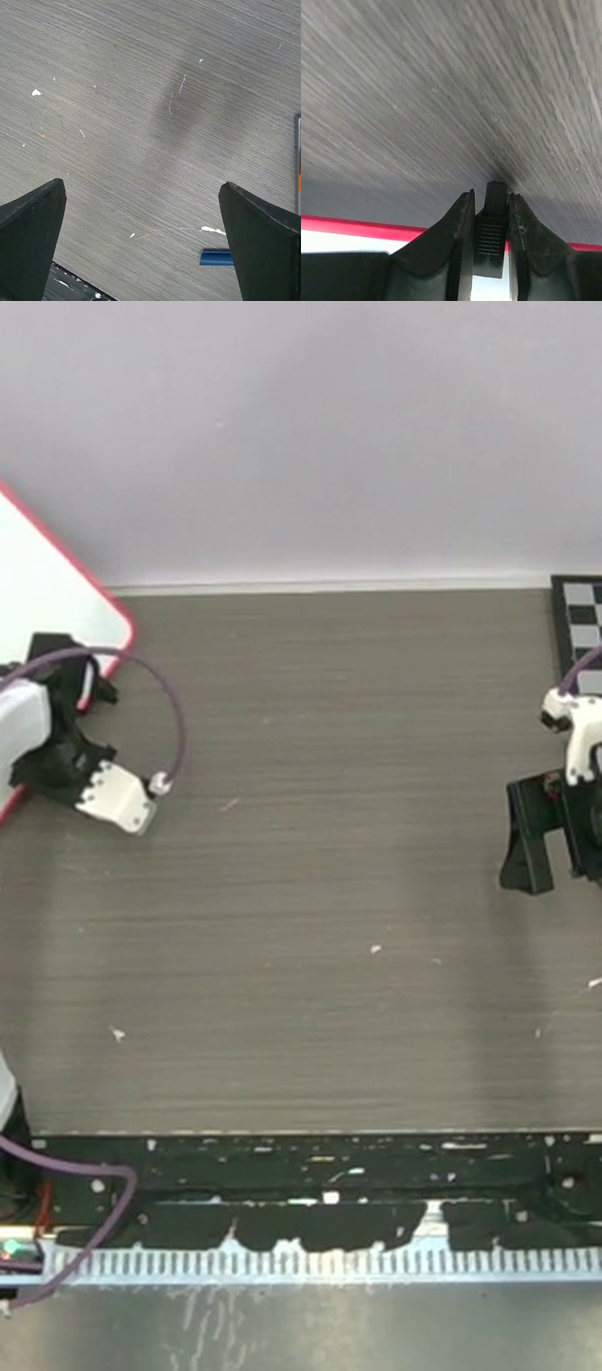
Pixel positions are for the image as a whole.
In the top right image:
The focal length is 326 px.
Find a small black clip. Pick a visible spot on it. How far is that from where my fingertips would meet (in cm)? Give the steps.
Where the fingertips would meet: pixel (489, 197), depth: about 14.9 cm
Small black clip: pixel (491, 228), depth: about 13.2 cm
Ahead = object depth - fingertip depth = 13.2 - 14.9 = -1.7 cm
Right of the fingertips: about 0.1 cm
Down from the fingertips: about 1.0 cm
Total distance = sqrt(ahead^2 + right^2 + down^2) = sqrt((-1.7)^2 + 0.1^2 + 1.0^2) = 2.0 cm
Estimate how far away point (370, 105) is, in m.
0.115
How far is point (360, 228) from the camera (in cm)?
14.7
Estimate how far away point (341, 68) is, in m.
0.101
